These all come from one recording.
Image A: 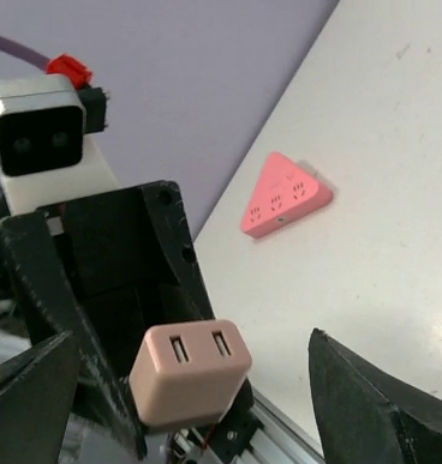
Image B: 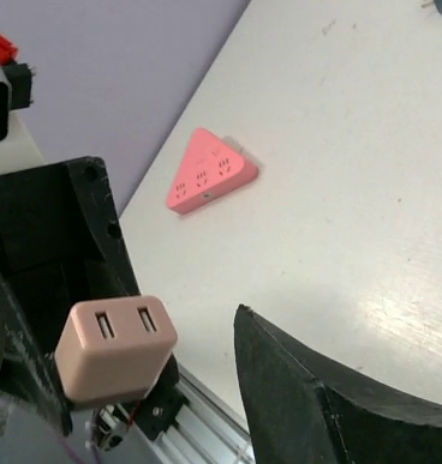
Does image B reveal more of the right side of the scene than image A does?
Yes.
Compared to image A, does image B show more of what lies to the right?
Yes.
